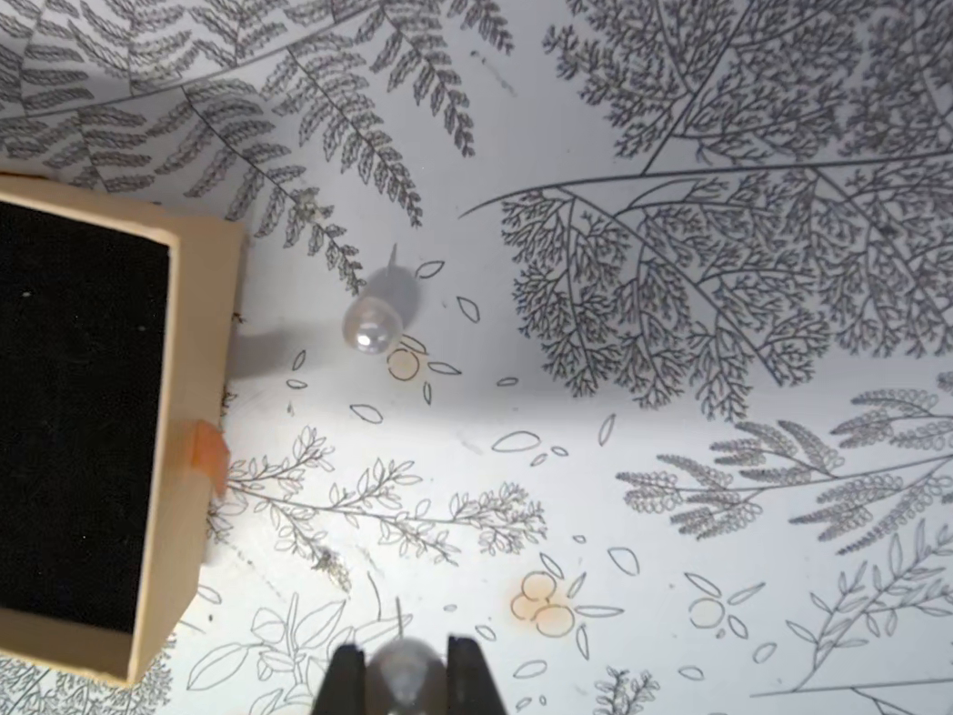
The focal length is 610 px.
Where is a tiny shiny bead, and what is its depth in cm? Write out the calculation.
Pixel: (406, 670)
Endpoints: (366, 690), (446, 690)
Apparent size = 446 - 366 = 80 px
Physical size ≈ 1.1 cm
Depth = focal length * physical size / apparent size = 610 * 1.1 / 80 = 8.4 cm
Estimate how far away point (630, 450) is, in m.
0.144
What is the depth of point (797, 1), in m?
0.124
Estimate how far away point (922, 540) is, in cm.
14.3
